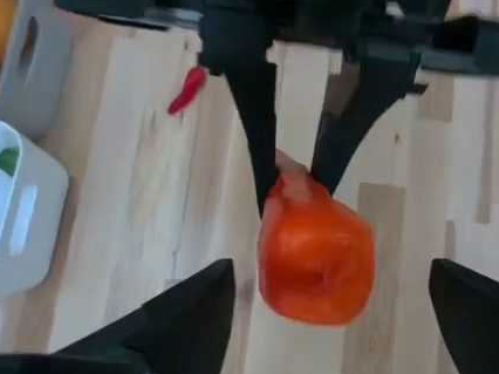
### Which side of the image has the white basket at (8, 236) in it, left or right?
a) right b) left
b

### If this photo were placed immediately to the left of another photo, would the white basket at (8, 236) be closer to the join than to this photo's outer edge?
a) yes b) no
b

